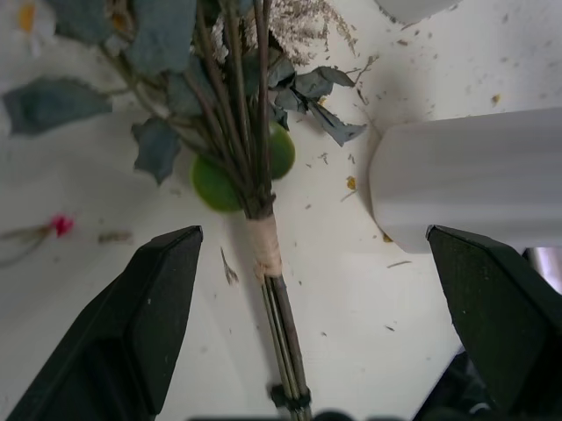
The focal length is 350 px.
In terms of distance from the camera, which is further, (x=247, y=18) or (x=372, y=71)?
(x=372, y=71)

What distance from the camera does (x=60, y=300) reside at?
0.124m

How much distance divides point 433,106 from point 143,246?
0.792 feet

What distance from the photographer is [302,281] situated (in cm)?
18.4

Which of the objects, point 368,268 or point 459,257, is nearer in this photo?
point 459,257

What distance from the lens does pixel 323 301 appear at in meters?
0.192

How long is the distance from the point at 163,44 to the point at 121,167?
0.050 meters

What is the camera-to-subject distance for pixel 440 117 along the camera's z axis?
0.260 meters

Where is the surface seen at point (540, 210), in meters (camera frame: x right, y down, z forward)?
(0.102, -0.001, 0.135)

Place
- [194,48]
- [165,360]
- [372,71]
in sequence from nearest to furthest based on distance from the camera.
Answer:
[165,360] < [194,48] < [372,71]

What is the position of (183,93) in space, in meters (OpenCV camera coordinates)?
(-0.034, -0.041, 0.119)

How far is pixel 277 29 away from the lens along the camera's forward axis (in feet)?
0.553

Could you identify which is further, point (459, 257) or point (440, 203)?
point (440, 203)

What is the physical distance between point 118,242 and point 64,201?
0.024m

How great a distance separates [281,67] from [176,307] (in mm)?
112

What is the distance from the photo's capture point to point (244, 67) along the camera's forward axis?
0.127m

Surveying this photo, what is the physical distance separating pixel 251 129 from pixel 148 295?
0.264 feet

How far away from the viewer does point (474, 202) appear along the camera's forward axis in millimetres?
151

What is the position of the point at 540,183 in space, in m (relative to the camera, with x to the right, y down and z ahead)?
(0.100, -0.011, 0.132)

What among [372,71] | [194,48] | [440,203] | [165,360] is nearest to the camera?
[165,360]

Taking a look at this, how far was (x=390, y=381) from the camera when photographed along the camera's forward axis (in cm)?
22.3

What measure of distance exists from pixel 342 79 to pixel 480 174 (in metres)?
0.079

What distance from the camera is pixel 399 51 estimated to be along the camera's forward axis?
233 mm
